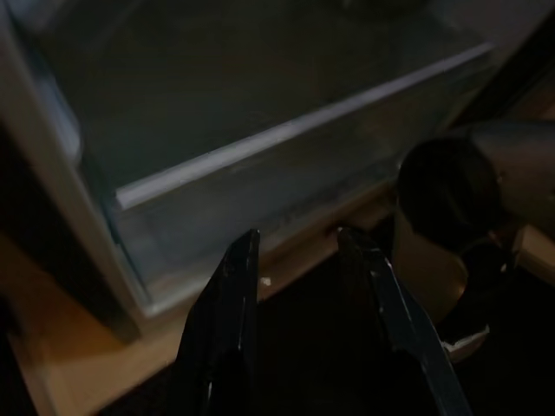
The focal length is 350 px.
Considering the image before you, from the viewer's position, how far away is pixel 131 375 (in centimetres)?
46.7

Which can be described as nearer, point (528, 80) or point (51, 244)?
point (51, 244)

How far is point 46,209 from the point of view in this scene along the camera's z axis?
209 mm

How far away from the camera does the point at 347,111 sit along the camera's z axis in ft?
1.117

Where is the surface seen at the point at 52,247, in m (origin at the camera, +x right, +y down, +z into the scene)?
(-0.152, 0.027, 0.234)

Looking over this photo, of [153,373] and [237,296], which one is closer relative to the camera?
[237,296]

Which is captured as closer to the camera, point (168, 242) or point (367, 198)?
point (168, 242)

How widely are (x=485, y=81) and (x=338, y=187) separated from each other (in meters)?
0.230

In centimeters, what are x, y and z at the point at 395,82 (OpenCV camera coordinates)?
(11.9, -12.9, 36.4)

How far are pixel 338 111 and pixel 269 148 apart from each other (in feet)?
0.254

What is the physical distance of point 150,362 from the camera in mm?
478

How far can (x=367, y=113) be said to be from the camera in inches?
14.45

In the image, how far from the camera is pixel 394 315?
2.81 inches

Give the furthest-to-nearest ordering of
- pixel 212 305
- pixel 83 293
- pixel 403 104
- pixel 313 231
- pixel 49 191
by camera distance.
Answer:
pixel 313 231, pixel 403 104, pixel 83 293, pixel 49 191, pixel 212 305

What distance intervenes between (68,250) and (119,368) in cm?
29.5

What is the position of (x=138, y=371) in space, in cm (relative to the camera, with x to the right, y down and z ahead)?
(-19.0, 22.0, 47.1)

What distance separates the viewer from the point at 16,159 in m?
0.177

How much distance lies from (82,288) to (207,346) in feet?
0.910

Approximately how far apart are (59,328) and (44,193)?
0.371 meters

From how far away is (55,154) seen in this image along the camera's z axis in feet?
0.617

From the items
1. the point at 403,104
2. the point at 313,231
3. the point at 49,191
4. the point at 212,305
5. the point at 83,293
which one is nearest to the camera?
the point at 212,305

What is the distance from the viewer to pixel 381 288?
77 mm

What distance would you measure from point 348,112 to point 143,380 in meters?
0.424
